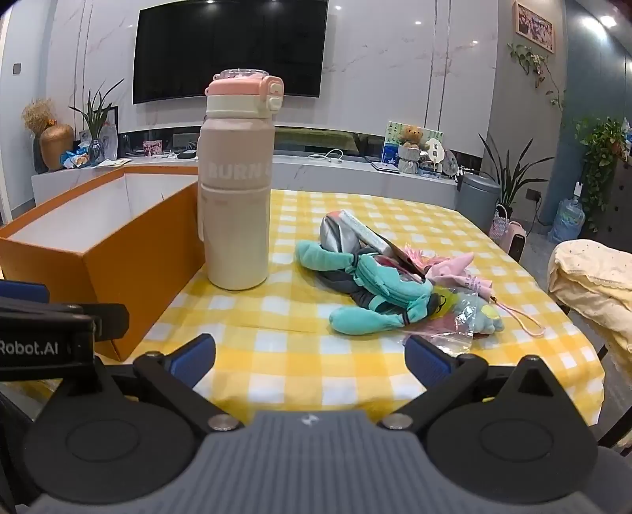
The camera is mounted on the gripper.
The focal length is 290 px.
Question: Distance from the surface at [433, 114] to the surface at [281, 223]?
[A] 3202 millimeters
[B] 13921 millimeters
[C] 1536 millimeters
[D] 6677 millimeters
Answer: [C]

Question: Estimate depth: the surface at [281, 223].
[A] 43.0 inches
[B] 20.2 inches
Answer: [B]

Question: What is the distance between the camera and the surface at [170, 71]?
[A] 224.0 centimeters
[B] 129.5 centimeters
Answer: [B]

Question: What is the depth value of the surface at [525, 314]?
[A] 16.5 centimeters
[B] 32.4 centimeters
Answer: [B]

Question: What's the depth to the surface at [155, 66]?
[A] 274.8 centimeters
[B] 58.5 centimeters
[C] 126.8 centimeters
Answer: [C]

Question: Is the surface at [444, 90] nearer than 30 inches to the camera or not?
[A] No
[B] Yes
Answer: [A]

